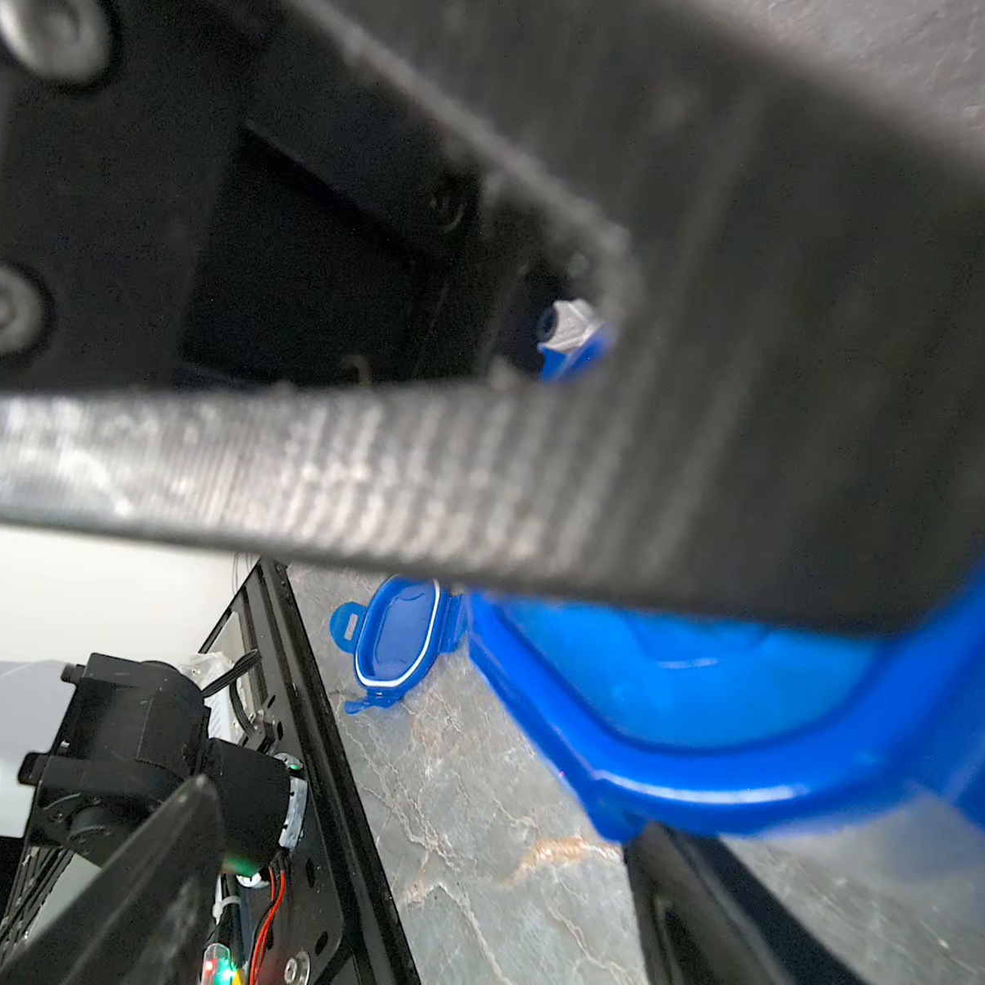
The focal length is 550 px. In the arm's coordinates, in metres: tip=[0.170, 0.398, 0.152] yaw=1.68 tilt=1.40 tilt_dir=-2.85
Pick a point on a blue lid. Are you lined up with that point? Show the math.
Blue lid: at (397, 630)
Spot straight below the gripper: (781, 951)
Error right in the picture ≈ -0.162 m
Error up in the picture ≈ 0.180 m
Picture right, in the arm's axes = (cos(yaw), sin(yaw)) = (cos(1.68), sin(1.68)) = (-0.109, 0.994)
Picture up, in the arm's axes = (-sin(yaw), cos(yaw)) = (-0.994, -0.109)
Move = error right × picture right + error up × picture up = -0.162 × (-0.109, 0.994) + 0.180 × (-0.994, -0.109) = (-0.161, -0.181) m
New position = tip + move = (0.170, 0.398) + (-0.161, -0.181) = (0.009, 0.217) m
Distance to move = √((-0.161)² + (-0.181)²) = 0.242 m
Lined up (within 0.02 m)? 0.242 ≥ 0.02, so no
